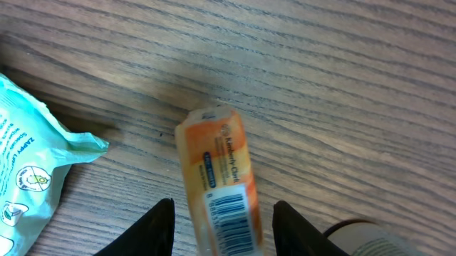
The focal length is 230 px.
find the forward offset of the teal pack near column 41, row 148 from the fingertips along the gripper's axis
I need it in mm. Approximately 9 millimetres.
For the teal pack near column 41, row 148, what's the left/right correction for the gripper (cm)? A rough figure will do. From here, 7 centimetres to the left.
